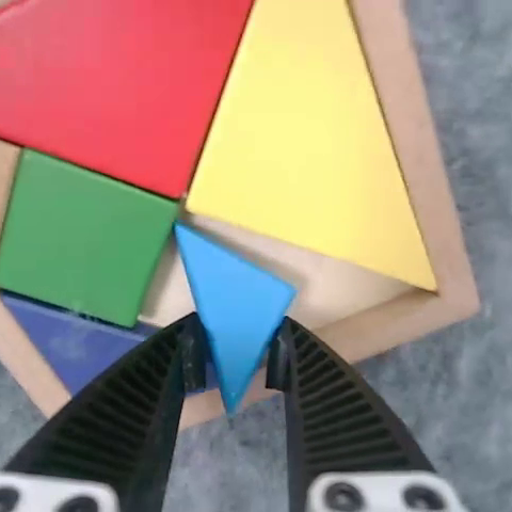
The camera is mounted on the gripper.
Input: How much is the width of the green square? I need it in millimetres. Leave out the unit.
Output: 36
Input: distance camera the wooden tray
I need it in millimetres. Leave out the unit.
Output: 118
